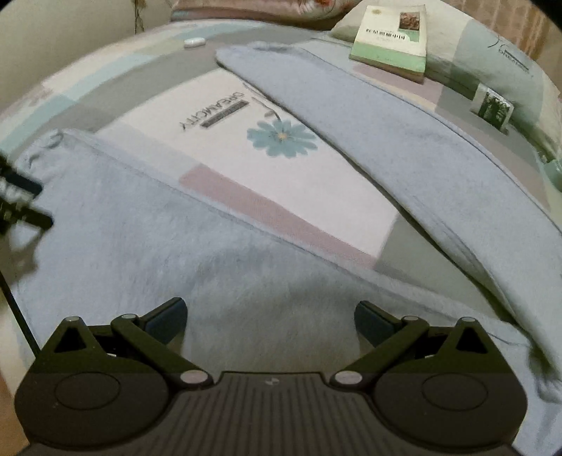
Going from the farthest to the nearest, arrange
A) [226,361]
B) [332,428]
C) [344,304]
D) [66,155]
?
[66,155] > [344,304] > [226,361] > [332,428]

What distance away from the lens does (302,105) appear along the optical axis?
339mm

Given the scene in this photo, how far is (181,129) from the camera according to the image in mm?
305

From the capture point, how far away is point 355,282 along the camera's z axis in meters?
0.185

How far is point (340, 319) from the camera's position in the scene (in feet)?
0.553

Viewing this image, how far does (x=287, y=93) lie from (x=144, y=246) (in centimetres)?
31.1

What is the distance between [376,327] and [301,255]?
98mm

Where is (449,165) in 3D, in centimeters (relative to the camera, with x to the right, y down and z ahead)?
(22.8, -9.9, 27.6)

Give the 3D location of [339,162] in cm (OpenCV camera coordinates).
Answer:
(7.0, -8.6, 27.1)

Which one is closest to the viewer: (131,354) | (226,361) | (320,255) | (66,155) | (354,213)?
(131,354)

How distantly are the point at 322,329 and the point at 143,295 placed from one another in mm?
131

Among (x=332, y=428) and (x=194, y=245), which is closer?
(x=332, y=428)

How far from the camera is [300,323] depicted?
167 mm

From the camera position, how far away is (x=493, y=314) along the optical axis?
16.2 centimetres

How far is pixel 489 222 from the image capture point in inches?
8.82

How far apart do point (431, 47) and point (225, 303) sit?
684 mm

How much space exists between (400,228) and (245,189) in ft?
0.489

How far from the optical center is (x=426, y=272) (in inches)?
7.53

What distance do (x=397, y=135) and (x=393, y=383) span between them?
34.3cm

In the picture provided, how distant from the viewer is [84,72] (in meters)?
0.589

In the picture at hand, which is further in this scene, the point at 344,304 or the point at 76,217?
the point at 76,217

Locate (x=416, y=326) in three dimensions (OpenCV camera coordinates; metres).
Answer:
(0.052, 0.031, 0.082)

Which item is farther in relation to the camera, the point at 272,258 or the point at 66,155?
the point at 66,155
